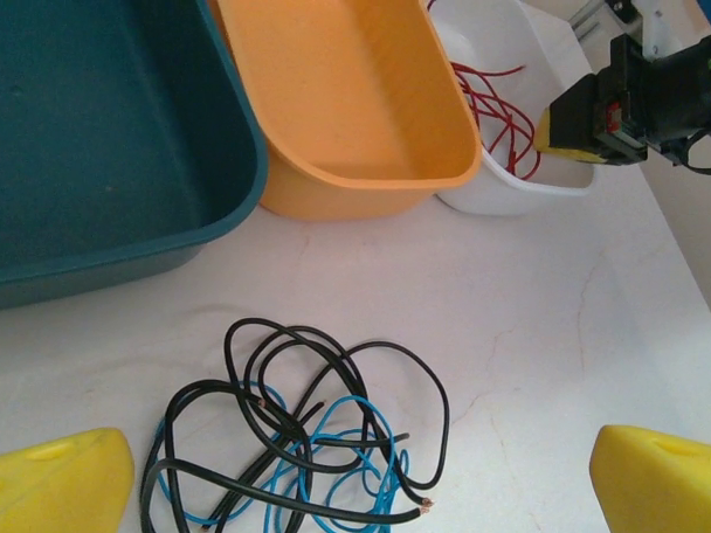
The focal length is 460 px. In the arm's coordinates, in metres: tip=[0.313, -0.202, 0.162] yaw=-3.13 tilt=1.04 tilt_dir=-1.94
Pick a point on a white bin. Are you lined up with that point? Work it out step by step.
White bin: pixel (510, 193)
Going straight down, the gripper lands at: (186, 488)
Error right in the picture: about 0.191 m
Error up in the picture: about 0.203 m
Picture right, in the arm's axes = (cos(yaw), sin(yaw)) = (cos(-3.13), sin(-3.13)) = (-1.000, -0.012)
Picture up, in the arm's axes = (-sin(yaw), cos(yaw)) = (0.012, -1.000)
Move = error right * picture right + error up * picture up = 0.191 * (-1.000, -0.012) + 0.203 * (0.012, -1.000) = (-0.189, -0.205) m
New position = tip + move = (0.313, -0.202) + (-0.189, -0.205) = (0.124, -0.407) m
Length of the move = sqrt((-0.189)^2 + (-0.205)^2) = 0.279 m
Lined up (within 0.02 m)? 0.279 >= 0.02, so no
